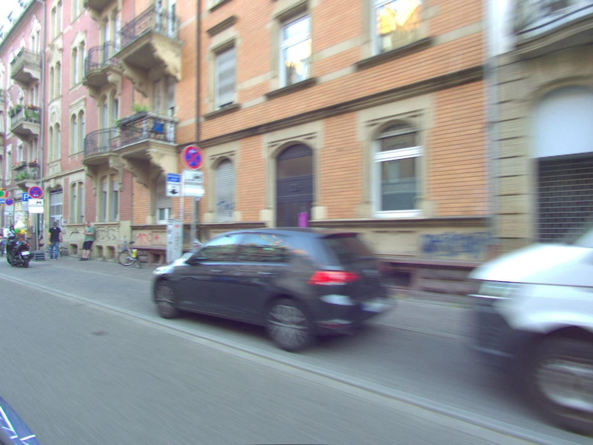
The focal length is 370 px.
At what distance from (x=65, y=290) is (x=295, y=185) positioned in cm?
616

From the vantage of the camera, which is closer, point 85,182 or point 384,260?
point 384,260

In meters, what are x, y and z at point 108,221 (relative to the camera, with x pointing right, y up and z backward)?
(-8.33, 0.05, -16.23)

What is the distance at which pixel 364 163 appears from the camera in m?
8.14

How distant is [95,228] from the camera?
55.6ft

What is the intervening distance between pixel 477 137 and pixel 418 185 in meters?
1.49

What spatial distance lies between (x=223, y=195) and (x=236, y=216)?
1113mm

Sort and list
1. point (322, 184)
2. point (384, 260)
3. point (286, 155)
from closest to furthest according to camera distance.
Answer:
point (384, 260), point (322, 184), point (286, 155)

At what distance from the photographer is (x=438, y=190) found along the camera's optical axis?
7.09m

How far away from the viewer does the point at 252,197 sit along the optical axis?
34.1 feet

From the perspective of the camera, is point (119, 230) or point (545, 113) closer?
point (545, 113)

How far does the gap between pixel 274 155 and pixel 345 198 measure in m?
2.65

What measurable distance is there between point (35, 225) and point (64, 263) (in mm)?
10846

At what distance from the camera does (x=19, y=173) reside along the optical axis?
24014 mm

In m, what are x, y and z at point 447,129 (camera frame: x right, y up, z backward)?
(2.84, 1.70, -6.98)

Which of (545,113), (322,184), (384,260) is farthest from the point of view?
(322,184)

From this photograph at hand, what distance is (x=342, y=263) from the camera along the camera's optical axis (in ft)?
14.2

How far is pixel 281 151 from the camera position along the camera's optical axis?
9952mm

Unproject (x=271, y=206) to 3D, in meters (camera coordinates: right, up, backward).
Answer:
(-0.66, 0.43, -9.99)

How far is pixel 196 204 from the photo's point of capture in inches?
472

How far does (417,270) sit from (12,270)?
1453cm

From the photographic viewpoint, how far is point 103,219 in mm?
17077

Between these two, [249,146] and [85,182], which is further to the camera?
[85,182]
